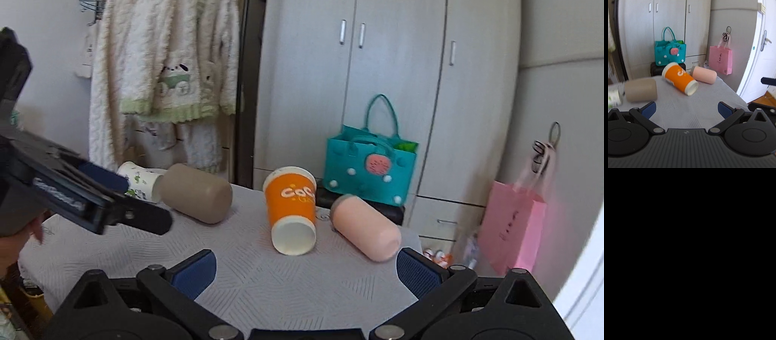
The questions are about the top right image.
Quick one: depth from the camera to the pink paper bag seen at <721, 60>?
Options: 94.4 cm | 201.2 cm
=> 94.4 cm
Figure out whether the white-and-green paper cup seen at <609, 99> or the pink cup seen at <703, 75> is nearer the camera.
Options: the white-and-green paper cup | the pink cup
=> the white-and-green paper cup
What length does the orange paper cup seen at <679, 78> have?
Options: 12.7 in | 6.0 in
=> 6.0 in
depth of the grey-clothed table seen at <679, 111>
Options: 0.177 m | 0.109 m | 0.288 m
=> 0.288 m
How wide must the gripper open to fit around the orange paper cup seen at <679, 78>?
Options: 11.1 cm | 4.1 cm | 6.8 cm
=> 6.8 cm
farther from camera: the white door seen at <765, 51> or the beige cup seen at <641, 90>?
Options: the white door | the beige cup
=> the white door
